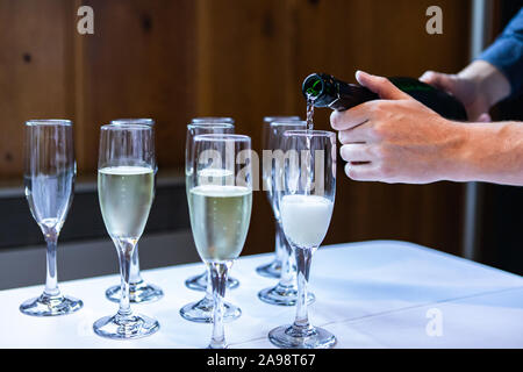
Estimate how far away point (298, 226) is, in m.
0.875
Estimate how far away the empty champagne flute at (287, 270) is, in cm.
117.9
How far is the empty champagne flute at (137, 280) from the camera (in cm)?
111.6
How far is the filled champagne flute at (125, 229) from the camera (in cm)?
92.0
